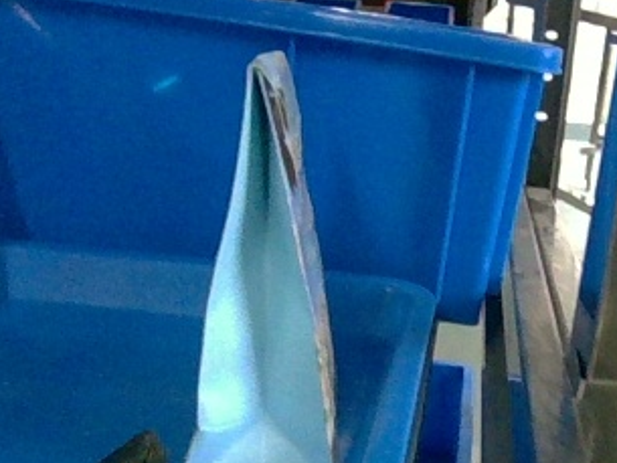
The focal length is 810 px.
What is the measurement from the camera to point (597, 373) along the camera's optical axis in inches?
13.03

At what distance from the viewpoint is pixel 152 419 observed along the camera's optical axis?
1.200 feet

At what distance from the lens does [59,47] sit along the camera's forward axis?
482 millimetres

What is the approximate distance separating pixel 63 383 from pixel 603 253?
0.831 ft

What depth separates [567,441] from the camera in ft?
1.004

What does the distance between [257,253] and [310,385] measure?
5.1 centimetres

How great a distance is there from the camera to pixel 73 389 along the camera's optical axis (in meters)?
0.390

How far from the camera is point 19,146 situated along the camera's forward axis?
0.504m

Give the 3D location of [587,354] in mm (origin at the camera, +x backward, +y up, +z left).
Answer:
(-338, -54, -122)

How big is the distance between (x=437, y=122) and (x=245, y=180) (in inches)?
8.15

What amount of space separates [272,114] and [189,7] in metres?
0.209

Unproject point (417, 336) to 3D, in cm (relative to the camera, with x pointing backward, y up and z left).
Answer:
(-39.6, -5.2, -5.4)

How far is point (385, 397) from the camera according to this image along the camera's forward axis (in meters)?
0.346

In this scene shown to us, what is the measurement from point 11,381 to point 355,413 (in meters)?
0.160

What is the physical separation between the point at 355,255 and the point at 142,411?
6.40 inches

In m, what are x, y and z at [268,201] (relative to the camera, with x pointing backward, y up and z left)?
(-0.277, 0.010, 0.013)

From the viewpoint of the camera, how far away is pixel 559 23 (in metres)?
0.872

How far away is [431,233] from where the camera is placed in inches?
18.41
